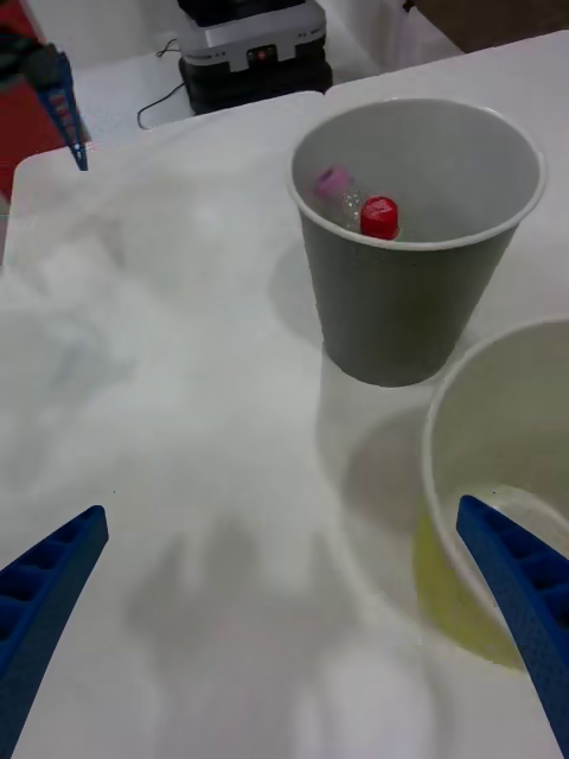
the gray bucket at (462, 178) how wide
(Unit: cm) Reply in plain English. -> 19.2 centimetres or so.
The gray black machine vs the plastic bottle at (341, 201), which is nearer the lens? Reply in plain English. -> Pretty sure it's the plastic bottle.
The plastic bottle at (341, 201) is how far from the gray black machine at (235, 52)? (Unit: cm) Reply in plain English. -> It's about 207.2 centimetres.
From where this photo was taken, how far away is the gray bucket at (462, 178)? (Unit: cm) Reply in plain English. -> The camera is 45.4 centimetres from the gray bucket at (462, 178).
